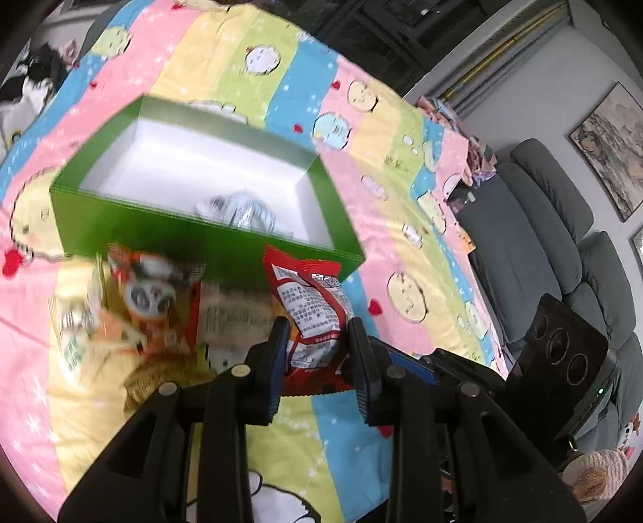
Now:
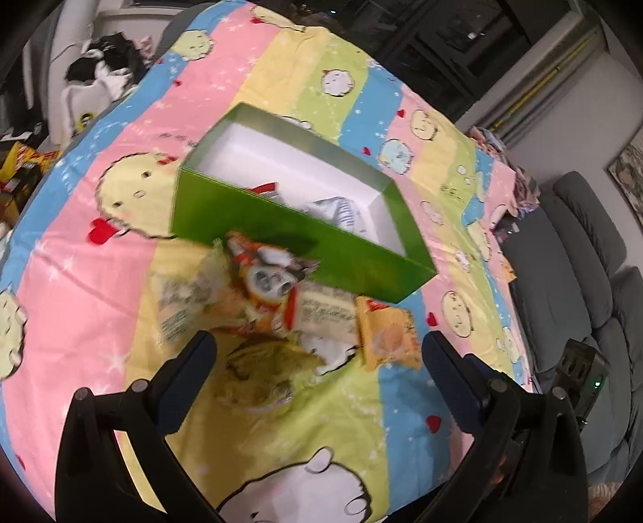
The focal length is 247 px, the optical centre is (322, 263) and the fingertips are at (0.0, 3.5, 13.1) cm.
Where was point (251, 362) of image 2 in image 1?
[144, 386]
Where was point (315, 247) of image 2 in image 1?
[207, 249]
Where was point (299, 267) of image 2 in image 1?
[183, 276]
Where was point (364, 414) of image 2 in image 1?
[294, 429]
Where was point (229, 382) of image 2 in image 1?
[127, 411]
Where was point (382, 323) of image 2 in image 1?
[303, 324]
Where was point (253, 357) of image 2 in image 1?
[146, 381]
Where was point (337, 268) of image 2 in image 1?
[239, 268]
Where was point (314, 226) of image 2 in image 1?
[199, 228]
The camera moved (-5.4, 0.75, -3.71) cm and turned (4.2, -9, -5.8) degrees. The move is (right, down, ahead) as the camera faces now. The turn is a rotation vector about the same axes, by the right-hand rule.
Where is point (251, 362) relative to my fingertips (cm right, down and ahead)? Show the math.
Match in image 1: (144, 386)
Lens distortion: too large to triangulate
Estimated depth ≈ 15.9 cm
Right of the camera ≈ -5.0 cm
Down from the camera ≈ 7.0 cm
From the fingertips = (right, down, depth) - fingertips = (-5.0, 7.0, 15.9) - (0.0, 3.5, 13.1) = (-5.0, 3.5, 2.8) cm
If I closed now, would that point be between the fingertips? no
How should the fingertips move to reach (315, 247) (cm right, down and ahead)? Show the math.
Match in image 1: (207, 249)
Lens distortion: too large to triangulate
Estimated depth ≈ 20.9 cm
Right of the camera = (x - centre x) × depth / focal length = (315 - 322) × 20.9 / 247 = -0.6 cm
Down from the camera = (y - centre y) × depth / focal length = (247 - 263) × 20.9 / 247 = -1.4 cm
From the fingertips = (right, down, depth) - fingertips = (-0.6, -1.4, 20.9) - (0.0, 3.5, 13.1) = (-0.6, -4.9, 7.8) cm
If I closed now, would that point be between the fingertips? no
